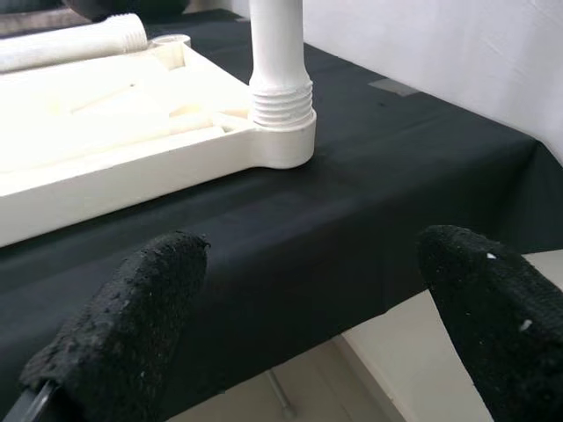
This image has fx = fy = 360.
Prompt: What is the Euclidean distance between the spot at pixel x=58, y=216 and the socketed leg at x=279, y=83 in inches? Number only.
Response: 6.6

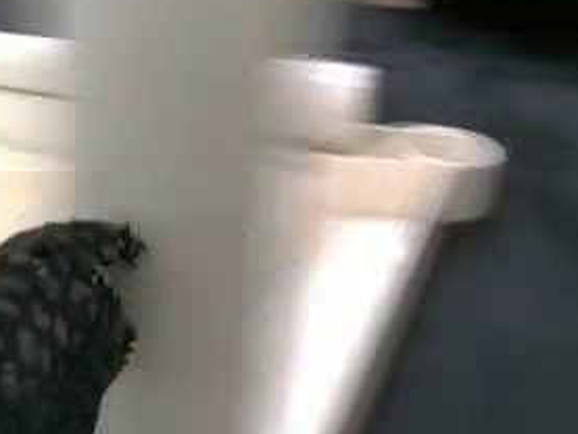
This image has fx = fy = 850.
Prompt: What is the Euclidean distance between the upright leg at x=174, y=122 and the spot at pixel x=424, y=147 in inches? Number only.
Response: 15.0

